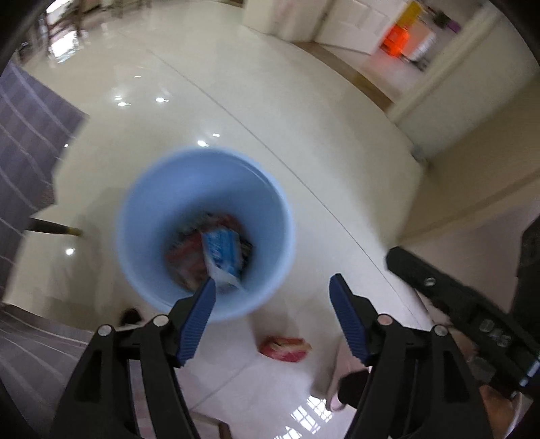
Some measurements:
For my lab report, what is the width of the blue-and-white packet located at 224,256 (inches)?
2.9
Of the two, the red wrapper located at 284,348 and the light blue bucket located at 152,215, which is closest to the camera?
light blue bucket
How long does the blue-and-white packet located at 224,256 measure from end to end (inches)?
4.6
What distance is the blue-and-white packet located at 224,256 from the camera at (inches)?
15.3
